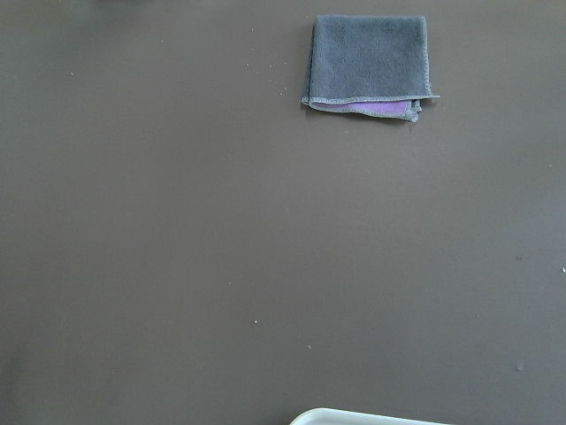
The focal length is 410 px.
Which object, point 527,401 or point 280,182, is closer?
point 527,401

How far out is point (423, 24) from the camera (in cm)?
44.7

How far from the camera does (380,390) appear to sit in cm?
34.1

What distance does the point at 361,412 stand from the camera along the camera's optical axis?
33.6 cm

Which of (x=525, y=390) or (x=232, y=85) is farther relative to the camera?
(x=232, y=85)

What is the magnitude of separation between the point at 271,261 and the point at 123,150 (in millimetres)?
205

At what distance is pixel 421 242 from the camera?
0.38 meters

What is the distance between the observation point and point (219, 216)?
0.41 meters

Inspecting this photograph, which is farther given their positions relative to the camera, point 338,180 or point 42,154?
point 42,154

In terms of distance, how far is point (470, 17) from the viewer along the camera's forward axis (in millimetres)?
464

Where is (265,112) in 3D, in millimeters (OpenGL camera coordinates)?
(-20, 106, -443)

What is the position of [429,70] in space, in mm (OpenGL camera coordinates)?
(157, 153, -443)

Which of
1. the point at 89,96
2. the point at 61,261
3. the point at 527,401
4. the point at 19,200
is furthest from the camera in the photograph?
the point at 89,96

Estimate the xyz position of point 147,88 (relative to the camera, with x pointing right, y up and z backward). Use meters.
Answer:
(-0.156, 0.140, -0.467)

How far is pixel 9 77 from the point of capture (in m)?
0.49

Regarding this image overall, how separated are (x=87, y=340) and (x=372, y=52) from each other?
1.336 feet

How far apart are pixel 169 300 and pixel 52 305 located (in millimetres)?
114

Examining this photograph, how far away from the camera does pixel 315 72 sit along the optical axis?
1.435 ft

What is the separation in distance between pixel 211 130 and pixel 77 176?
150 mm

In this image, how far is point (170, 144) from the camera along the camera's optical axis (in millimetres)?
439

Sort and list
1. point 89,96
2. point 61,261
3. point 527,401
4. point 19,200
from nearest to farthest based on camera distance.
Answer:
point 527,401, point 61,261, point 19,200, point 89,96

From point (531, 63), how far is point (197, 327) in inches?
17.23

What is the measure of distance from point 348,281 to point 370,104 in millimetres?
185
